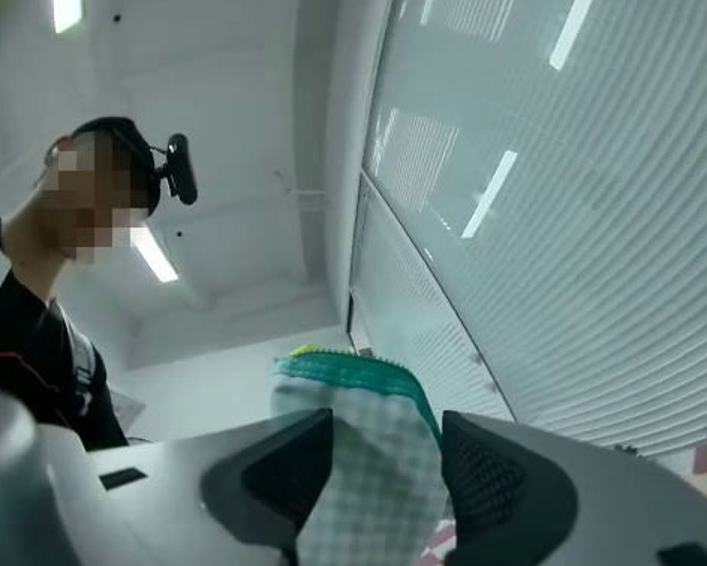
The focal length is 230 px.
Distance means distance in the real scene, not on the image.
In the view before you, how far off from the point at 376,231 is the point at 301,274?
7.057 ft

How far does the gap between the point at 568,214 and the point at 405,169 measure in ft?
2.197

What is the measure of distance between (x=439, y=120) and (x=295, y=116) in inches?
68.62

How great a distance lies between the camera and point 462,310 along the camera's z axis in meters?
0.658

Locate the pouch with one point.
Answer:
(364, 427)

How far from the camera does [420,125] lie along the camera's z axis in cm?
69.7

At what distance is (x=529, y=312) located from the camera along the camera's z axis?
1.383ft

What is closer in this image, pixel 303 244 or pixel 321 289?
pixel 303 244

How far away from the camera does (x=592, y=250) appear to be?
27.0cm

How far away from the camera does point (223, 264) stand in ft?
8.977

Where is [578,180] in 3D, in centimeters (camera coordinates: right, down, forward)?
(38.7, -19.6, 27.1)

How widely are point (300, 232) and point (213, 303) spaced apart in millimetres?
1614

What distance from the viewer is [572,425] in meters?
0.298

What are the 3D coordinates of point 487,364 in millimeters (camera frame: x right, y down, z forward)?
(386, 235, 559)

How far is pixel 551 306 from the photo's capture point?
0.364 metres

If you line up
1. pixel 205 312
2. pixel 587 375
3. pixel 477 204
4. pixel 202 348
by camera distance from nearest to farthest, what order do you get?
1. pixel 587 375
2. pixel 477 204
3. pixel 202 348
4. pixel 205 312

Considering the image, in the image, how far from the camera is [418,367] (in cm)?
102.3

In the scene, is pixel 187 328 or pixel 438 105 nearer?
pixel 438 105
